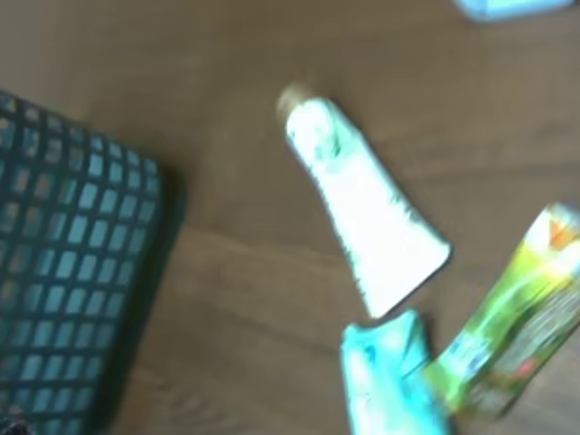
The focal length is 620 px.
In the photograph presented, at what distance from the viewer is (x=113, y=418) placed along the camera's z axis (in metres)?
0.723

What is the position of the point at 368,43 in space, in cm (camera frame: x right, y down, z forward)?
(7.2, -15.8, 56.2)

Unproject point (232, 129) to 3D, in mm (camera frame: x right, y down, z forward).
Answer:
(-61, -96, 683)

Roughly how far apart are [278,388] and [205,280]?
0.159 meters

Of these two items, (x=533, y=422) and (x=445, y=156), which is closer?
(x=533, y=422)

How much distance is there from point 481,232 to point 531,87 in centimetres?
11.0

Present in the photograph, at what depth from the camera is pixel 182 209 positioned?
71.5 cm

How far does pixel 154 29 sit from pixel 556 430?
722 millimetres

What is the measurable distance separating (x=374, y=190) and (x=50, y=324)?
0.359 metres

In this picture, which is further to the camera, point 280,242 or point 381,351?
point 280,242

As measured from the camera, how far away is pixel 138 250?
2.225 ft

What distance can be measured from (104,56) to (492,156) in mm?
705

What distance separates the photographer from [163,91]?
2.659 ft

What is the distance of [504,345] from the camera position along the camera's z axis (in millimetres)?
353

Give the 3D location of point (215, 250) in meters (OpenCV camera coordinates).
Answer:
(-0.076, 0.034, 0.654)

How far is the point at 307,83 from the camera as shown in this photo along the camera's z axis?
60.9cm

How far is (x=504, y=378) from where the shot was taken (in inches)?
14.61

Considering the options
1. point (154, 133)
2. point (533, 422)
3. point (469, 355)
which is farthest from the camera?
point (154, 133)

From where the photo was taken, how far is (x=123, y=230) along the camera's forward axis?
0.658 metres

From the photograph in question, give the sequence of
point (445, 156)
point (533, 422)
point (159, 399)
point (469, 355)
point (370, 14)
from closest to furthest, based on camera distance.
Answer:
1. point (469, 355)
2. point (533, 422)
3. point (445, 156)
4. point (370, 14)
5. point (159, 399)

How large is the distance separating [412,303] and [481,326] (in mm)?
117

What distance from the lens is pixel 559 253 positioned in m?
0.334

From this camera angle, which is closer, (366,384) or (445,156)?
(366,384)
